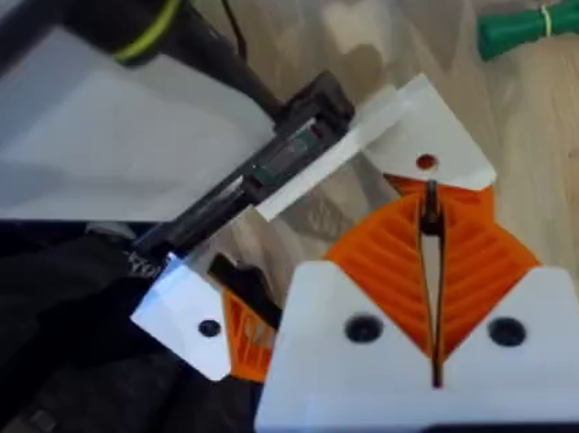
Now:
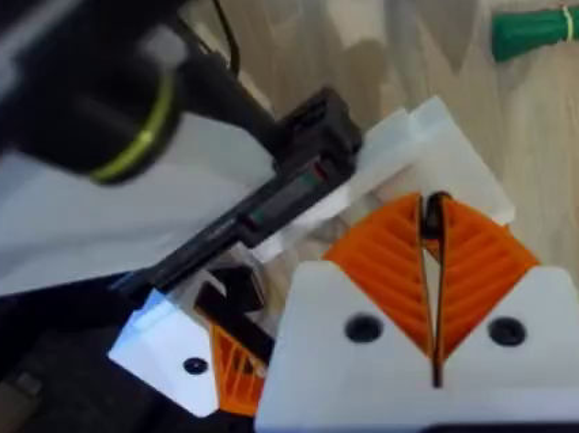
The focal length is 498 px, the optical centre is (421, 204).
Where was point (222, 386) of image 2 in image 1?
[233, 351]
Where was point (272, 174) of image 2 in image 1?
[273, 135]
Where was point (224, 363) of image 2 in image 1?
[236, 328]
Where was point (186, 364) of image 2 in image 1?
[202, 326]
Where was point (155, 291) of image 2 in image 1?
[173, 255]
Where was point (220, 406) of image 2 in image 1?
[232, 372]
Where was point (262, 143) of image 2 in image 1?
[267, 112]
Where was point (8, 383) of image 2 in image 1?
[23, 420]
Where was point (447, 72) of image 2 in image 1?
[438, 71]
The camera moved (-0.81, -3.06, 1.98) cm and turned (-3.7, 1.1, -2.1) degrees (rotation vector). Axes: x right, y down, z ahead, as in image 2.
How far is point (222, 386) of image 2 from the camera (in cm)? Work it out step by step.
In image 1: (233, 351)
Lens distortion: small
Without the rotation = (233, 351) rotated by (3.7, -1.1, 2.1) degrees = (221, 311)
Parallax in y = 311 - 386 = -75 px
Pixels from centre = 311 - 204 = 107 px
Depth = (focal length * move down - pixels from centre * move ahead) / parallax = (498 * (-3.06) - 107 * 1.98) / (-75) = (-1523.88 - 211.86) / (-75) = -1735.74 / (-75) = 23.1 cm
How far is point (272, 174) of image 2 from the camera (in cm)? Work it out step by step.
In image 1: (273, 135)
Lens distortion: small
Without the rotation = (273, 135) rotated by (3.7, -1.1, 2.1) degrees = (264, 96)
Parallax in y = 96 - 174 = -78 px
Pixels from centre = 96 - 204 = -108 px
Depth = (focal length * move down - pixels from centre * move ahead) / parallax = (498 * (-3.06) - (-108) * 1.98) / (-78) = (-1523.88 - (-213.84)) / (-78) = -1310.04 / (-78) = 16.8 cm
